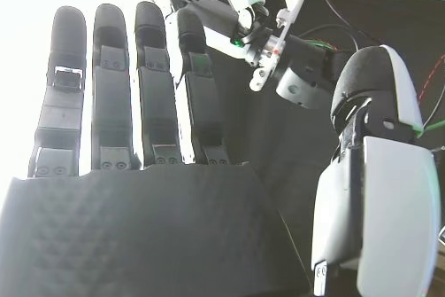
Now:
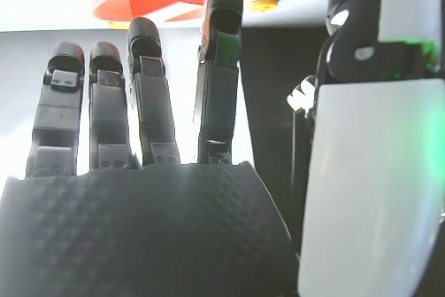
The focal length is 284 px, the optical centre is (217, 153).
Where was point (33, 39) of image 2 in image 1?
out of view
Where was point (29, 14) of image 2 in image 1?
out of view
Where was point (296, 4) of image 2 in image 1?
out of view
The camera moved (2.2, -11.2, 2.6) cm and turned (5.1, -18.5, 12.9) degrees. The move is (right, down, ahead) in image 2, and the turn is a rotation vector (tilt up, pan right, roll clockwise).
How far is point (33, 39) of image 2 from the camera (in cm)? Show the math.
Match in image 1: out of view, so can't triangulate
Estimated depth ≈ 37.5 cm
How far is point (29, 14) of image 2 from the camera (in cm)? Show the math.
Match in image 1: out of view, so can't triangulate
Estimated depth ≈ 28.7 cm
